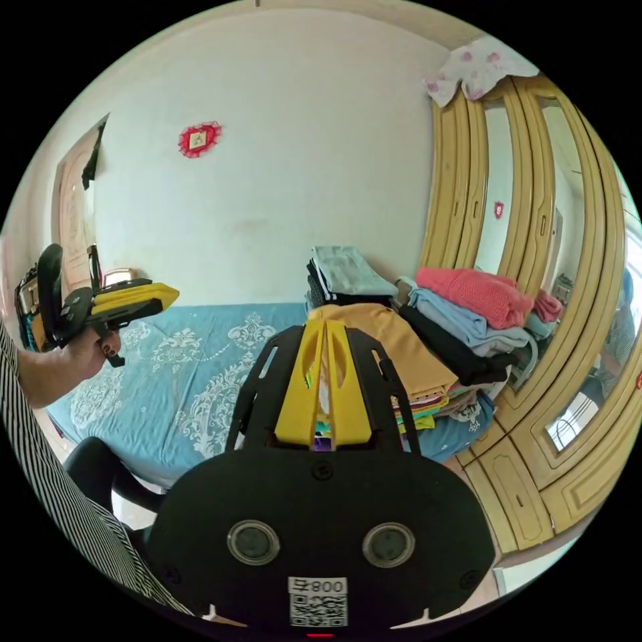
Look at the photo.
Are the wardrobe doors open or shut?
The wardrobe doors are shut.
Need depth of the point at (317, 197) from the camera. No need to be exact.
approximately 1.15 metres
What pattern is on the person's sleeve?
Thin black and white stripes
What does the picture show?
A fisheye view of a bedroom with a bed, piles of folded clothes and a wooden wardrobe, with a black and yellow gripper in front and a person holding another one at the left.
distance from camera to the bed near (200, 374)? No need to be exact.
approximately 0.80 metres
